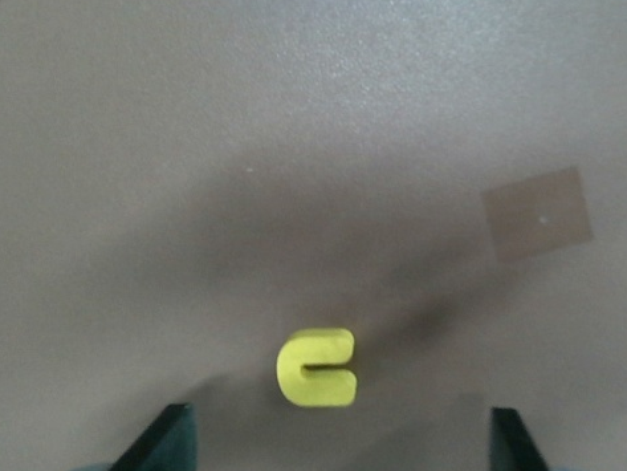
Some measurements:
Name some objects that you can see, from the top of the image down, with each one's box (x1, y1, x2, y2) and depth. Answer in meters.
1. brown square patch: [483, 167, 593, 261], 0.157 m
2. yellow letter c: [277, 329, 357, 407], 0.162 m

